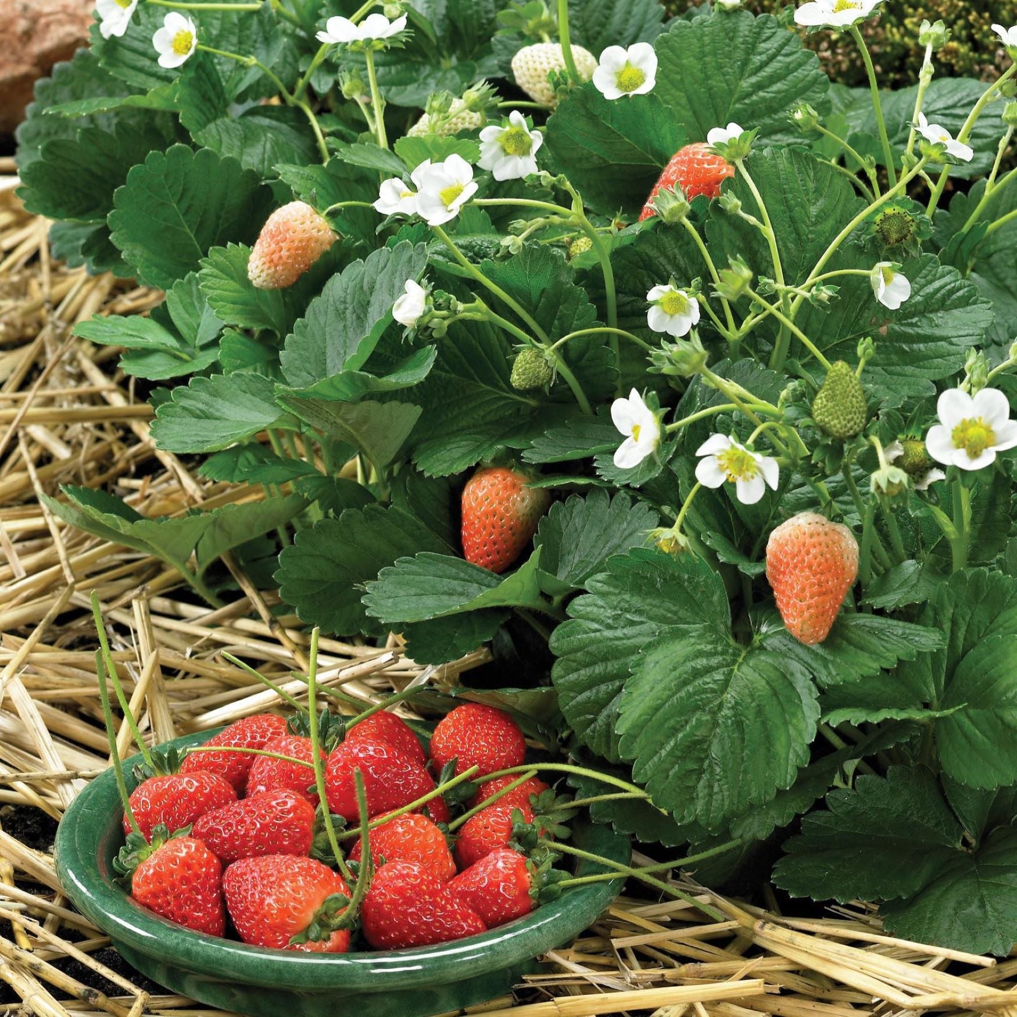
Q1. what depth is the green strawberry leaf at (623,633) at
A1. Somewhere near 57.7 cm.

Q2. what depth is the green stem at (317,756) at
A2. Somewhere near 56.2 cm.

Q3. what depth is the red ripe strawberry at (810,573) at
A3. Somewhere near 54.3 cm.

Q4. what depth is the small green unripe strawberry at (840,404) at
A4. Somewhere near 51.3 cm.

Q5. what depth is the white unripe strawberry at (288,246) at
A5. Somewhere near 67.6 cm.

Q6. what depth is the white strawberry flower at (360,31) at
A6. Somewhere near 68.0 cm.

